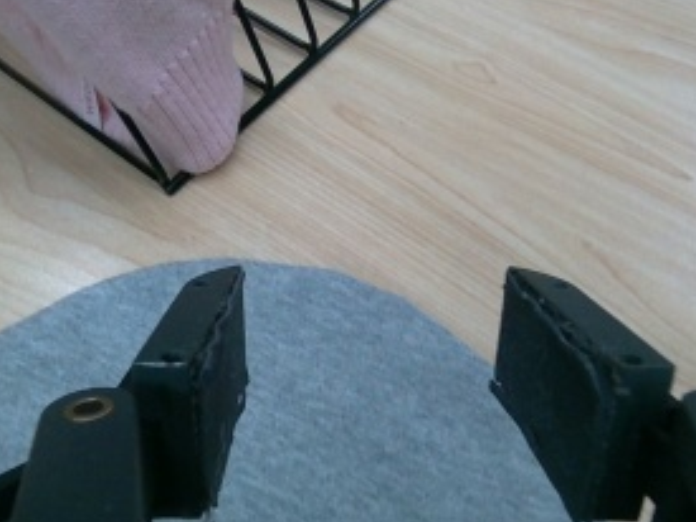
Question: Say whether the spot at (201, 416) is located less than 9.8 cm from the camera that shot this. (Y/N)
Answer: Y

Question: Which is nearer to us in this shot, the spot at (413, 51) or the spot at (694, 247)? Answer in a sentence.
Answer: The spot at (413, 51) and the spot at (694, 247) differ in depth, and the closer of them is the spot at (694, 247).

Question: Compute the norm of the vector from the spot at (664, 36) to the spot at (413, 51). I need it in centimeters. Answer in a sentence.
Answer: In the real scene, the spot at (664, 36) and the spot at (413, 51) are separated by 12.6 cm, point to point.

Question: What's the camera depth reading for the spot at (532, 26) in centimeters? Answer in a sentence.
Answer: The spot at (532, 26) lies at roughly 27.3 cm from the camera.

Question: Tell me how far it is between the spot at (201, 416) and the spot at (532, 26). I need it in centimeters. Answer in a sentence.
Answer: The distance of the spot at (201, 416) from the spot at (532, 26) is about 26.6 cm.

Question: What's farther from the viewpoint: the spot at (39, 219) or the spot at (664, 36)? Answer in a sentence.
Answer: In this photo, of the spot at (39, 219) and the spot at (664, 36), the more distant one is the spot at (664, 36).

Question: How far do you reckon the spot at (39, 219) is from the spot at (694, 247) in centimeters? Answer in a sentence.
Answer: distance from the spot at (39, 219) to the spot at (694, 247) is roughly 25.3 cm

